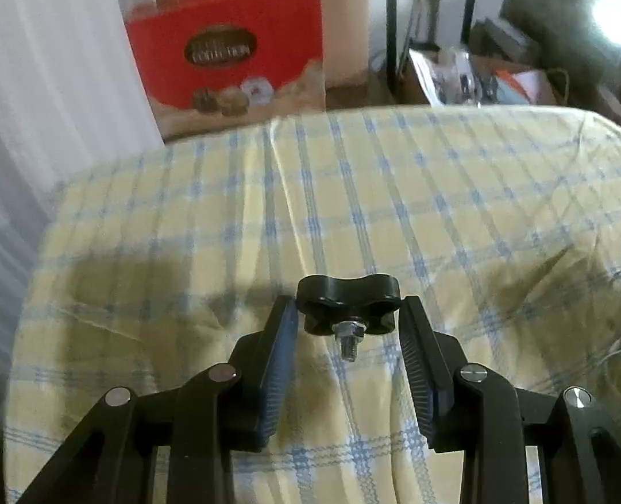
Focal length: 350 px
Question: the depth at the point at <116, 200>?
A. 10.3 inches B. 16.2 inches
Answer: A

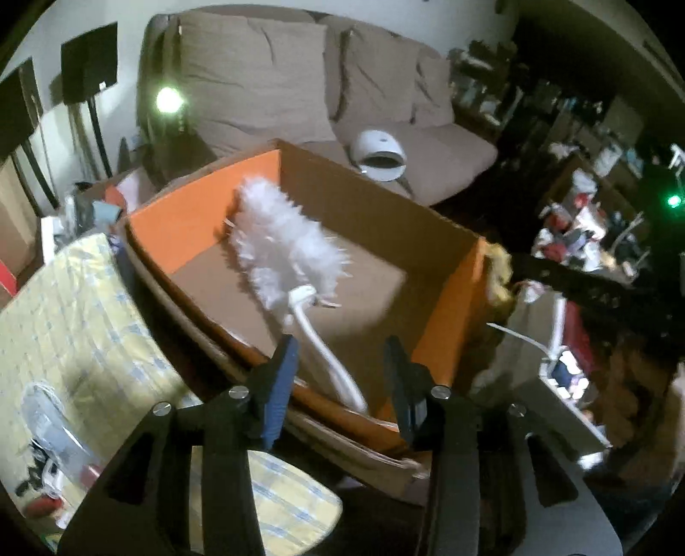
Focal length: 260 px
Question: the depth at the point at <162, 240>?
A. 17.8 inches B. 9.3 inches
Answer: B

